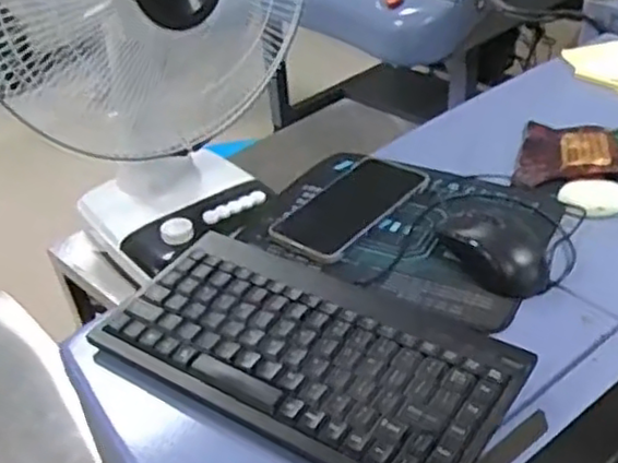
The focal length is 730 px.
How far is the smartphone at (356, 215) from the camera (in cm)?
67.5
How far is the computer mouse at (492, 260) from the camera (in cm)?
60.2
